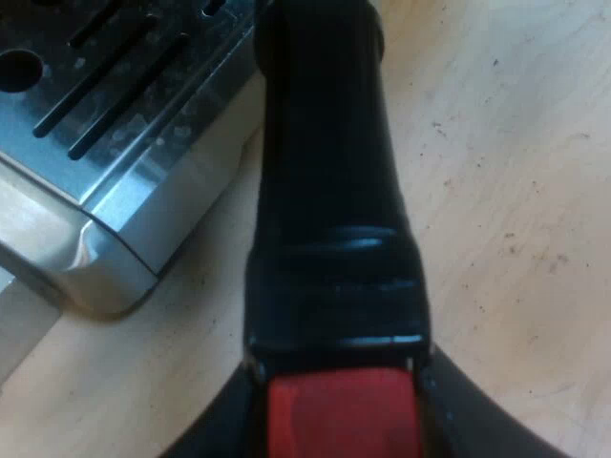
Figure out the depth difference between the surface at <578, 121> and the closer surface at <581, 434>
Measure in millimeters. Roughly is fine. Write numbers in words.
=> Fifty-seven millimetres
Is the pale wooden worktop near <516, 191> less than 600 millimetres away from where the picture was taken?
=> Yes
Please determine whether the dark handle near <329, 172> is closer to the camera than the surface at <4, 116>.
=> Yes
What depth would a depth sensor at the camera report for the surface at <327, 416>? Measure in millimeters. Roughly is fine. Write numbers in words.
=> Eighty-three millimetres
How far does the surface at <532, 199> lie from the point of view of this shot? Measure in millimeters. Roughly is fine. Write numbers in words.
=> Two hundred seventy-nine millimetres
